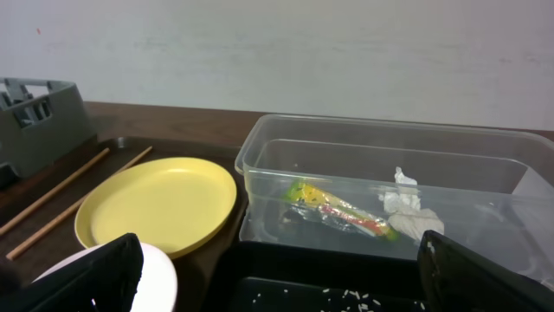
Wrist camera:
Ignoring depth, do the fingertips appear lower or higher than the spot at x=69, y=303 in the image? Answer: Higher.
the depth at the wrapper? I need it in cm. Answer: ~28.1 centimetres.
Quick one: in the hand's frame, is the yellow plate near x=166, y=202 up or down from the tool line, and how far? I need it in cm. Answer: 13.5 centimetres down.
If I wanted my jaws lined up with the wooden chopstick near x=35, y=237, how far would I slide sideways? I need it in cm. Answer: 26.9 centimetres to the left.
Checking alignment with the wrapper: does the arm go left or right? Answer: Right.
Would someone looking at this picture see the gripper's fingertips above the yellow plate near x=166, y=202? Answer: No.
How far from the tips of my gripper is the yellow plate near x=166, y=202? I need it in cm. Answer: ~30.2 centimetres.
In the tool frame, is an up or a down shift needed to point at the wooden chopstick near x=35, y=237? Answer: Down.
